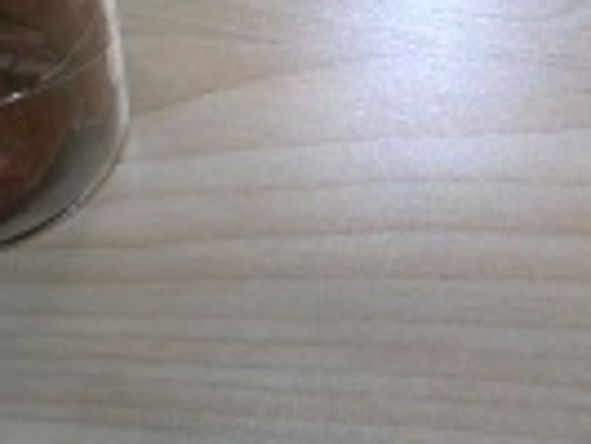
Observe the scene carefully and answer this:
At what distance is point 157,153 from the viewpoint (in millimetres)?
167

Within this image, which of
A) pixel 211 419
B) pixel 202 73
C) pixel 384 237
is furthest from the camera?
pixel 202 73

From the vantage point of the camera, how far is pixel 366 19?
193 mm

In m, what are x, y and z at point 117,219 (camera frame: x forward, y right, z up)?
(0.157, -0.029, 0.000)

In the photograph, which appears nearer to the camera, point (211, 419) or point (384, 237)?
point (211, 419)

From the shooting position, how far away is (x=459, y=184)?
0.164 m

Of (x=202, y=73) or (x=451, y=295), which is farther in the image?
(x=202, y=73)

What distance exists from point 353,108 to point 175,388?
65 mm

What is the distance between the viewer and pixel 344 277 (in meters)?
0.150

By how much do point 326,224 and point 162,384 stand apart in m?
0.039

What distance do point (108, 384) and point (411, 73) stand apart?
8.4cm

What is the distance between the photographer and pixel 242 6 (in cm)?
19.5

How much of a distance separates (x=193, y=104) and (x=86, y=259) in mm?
39

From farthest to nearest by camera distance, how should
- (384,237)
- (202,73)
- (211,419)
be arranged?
(202,73)
(384,237)
(211,419)

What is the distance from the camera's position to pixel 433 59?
0.186m

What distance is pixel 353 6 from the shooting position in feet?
0.643

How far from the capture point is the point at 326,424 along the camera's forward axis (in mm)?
132

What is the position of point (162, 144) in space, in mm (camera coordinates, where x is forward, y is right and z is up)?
(169, -23, 13)

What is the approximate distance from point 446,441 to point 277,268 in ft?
0.124

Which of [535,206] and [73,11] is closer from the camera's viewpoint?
[73,11]

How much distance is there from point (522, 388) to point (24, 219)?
0.080 m

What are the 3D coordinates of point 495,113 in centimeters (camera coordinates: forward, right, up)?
(17.6, 3.5, 1.9)

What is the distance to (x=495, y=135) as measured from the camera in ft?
0.563
